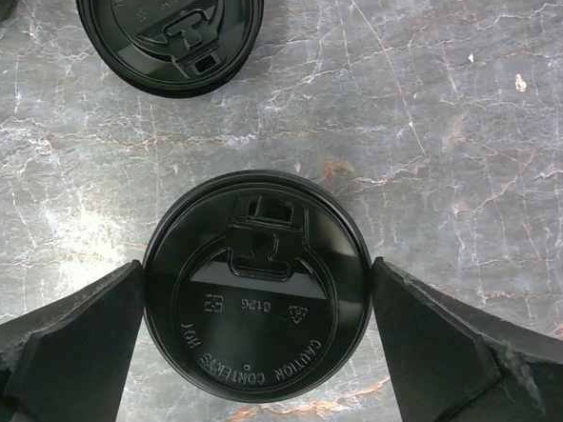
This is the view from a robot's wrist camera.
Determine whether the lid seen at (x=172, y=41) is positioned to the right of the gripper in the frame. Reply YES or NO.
NO
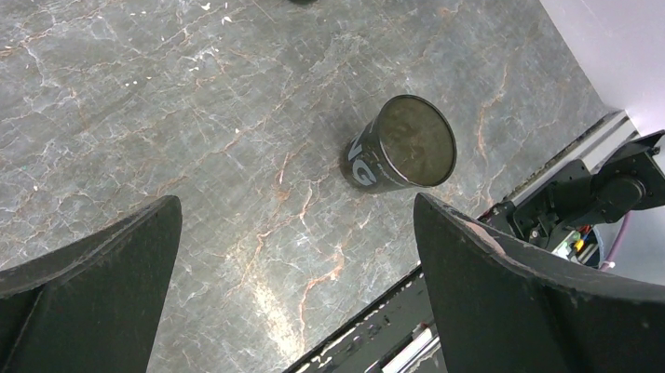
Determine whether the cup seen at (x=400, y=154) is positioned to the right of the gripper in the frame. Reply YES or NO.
YES
